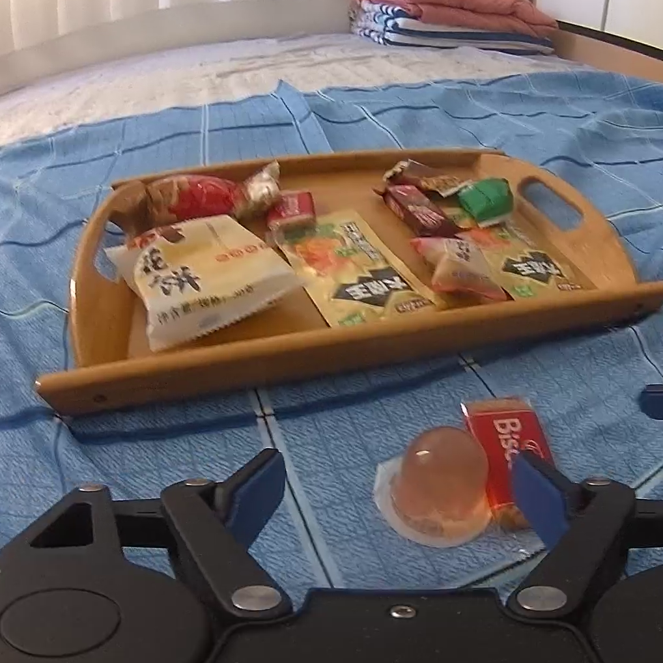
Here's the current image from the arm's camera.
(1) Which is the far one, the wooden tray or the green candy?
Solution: the green candy
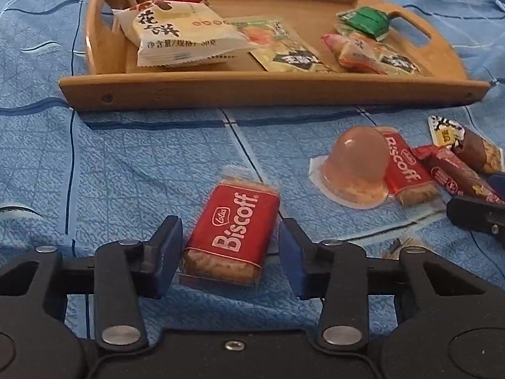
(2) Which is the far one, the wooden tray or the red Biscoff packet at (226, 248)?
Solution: the wooden tray
